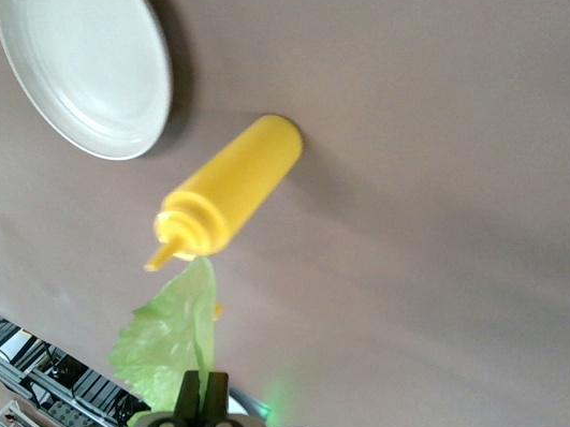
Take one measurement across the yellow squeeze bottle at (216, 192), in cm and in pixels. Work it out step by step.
True span ≈ 4.7 cm
Edge pixels: (197, 169), (243, 224)
Apparent span = √((243 − 197)² + (224 − 169)²) = 72 px
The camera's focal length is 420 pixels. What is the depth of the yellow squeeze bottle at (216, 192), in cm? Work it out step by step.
Distance from the camera = focal length × true span ÷ apparent span = 420 × 4.7 ÷ 72 = 27.4 cm
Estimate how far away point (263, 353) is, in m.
0.55
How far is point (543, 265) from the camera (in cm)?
30.4
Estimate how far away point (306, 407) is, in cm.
58.0
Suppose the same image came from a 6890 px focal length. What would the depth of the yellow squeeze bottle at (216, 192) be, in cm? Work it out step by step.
Distance from the camera = focal length × true span ÷ apparent span = 6890 × 4.7 ÷ 72 = 449.8 cm
